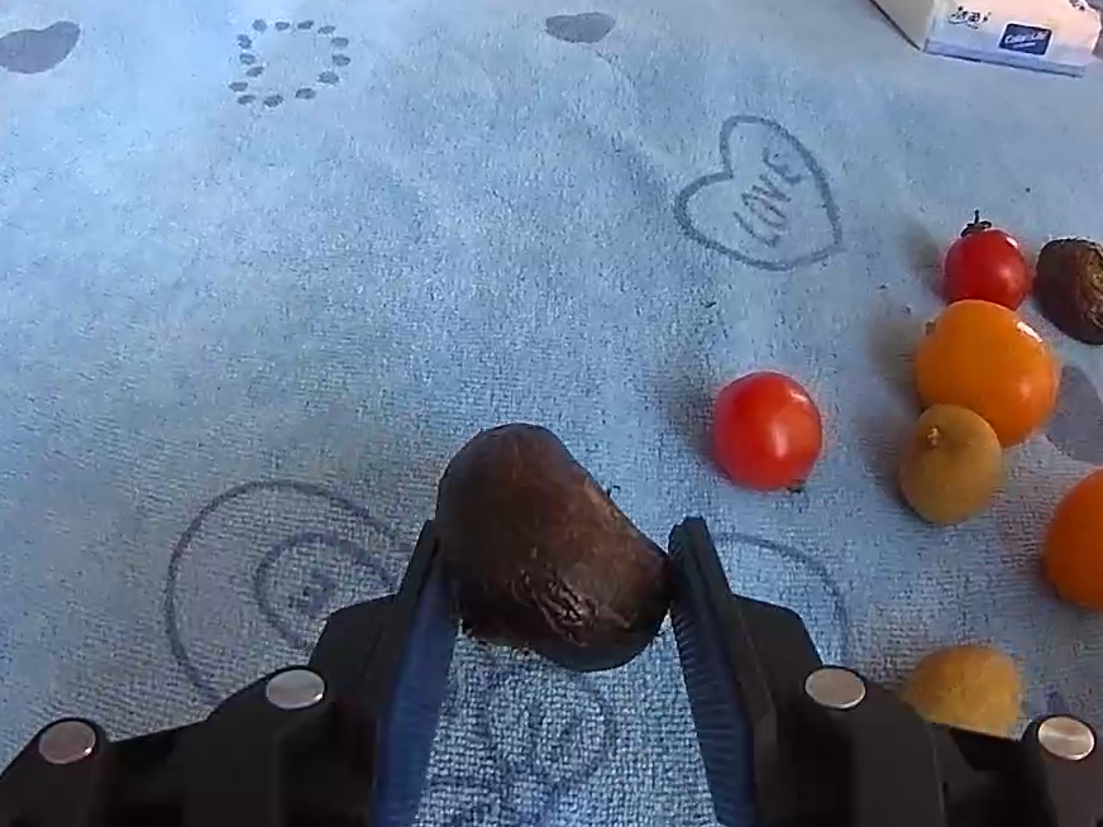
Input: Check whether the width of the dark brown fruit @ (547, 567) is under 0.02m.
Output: No
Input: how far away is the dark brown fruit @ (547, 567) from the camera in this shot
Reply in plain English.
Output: It's 0.100m away.
